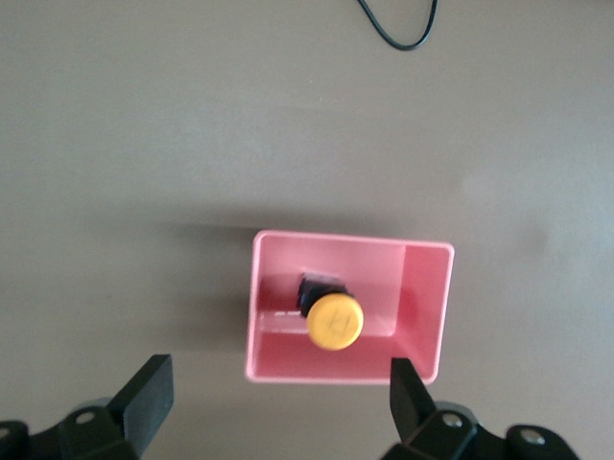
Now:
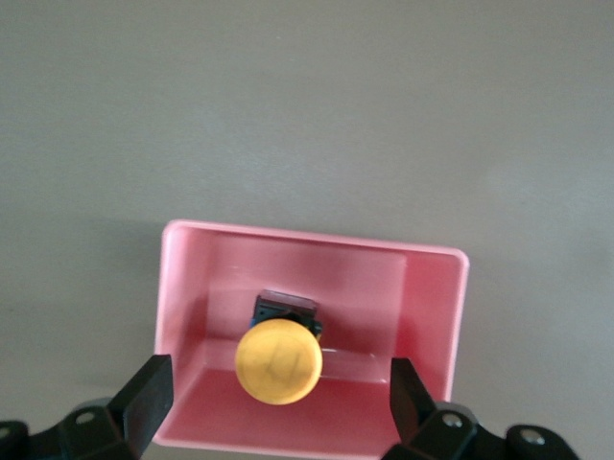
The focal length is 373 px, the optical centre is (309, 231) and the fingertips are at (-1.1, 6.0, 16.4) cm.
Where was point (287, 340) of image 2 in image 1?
[342, 308]
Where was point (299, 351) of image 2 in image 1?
[349, 314]
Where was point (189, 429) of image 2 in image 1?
[269, 370]
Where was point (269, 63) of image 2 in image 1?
[303, 101]
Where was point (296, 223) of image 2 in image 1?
[327, 223]
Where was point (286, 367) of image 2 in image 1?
[341, 325]
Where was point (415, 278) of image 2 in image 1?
[414, 262]
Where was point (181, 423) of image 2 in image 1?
[264, 366]
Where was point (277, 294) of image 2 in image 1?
[314, 275]
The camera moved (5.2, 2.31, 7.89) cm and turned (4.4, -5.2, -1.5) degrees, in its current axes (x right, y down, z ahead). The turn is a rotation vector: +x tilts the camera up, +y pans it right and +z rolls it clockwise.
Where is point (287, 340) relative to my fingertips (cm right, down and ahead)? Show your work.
Match in image 1: (342, 308)
Lens distortion: small
Corrected for the turn = (342, 308) rotated by (-4.4, 5.2, 1.5) degrees = (375, 341)
Disparity in x = 375 − 287 = 88 px
Pixels from centre = 375 − 309 = 66 px
Depth = (focal length × move right − pixels from centre × move ahead) / disparity = (373 × 5.2 − 66 × 7.89) / 88 = (1939.6 − 520.74) / 88 = 1418.86 / 88 = 16.1 cm
Right of the camera = (x − centre x) × depth / focal length = (287 − 309) × 16.1 / 373 = -0.9 cm
Down from the camera = (y − centre y) × depth / focal length = (340 − 231) × 16.1 / 373 = 4.7 cm
Offset = (right, down, depth) − fingertips = (-0.9, 4.7, 16.1) − (-1.1, 6.0, 16.4) = (0.2, -1.3, -0.3) cm
Would closing now pinch that exact spot? maybe
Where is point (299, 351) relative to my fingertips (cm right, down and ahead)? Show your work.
Match in image 1: (349, 314)
Lens distortion: small
Corrected for the turn = (349, 314) rotated by (-4.4, 5.2, 1.5) degrees = (382, 348)
Disparity in x = 382 − 299 = 83 px
Pixels from centre = 382 − 309 = 73 px
Depth = (focal length × move right − pixels from centre × move ahead) / disparity = (373 × 5.2 − 73 × 7.89) / 83 = (1939.6 − 575.97) / 83 = 1363.63 / 83 = 16.4 cm
Right of the camera = (x − centre x) × depth / focal length = (299 − 309) × 16.4 / 373 = -0.4 cm
Down from the camera = (y − centre y) × depth / focal length = (351 − 231) × 16.4 / 373 = 5.3 cm
Offset = (right, down, depth) − fingertips = (-0.4, 5.3, 16.4) − (-1.1, 6.0, 16.4) = (0.7, -0.7, 0.0) cm
Would closing now pinch that exact spot? yes
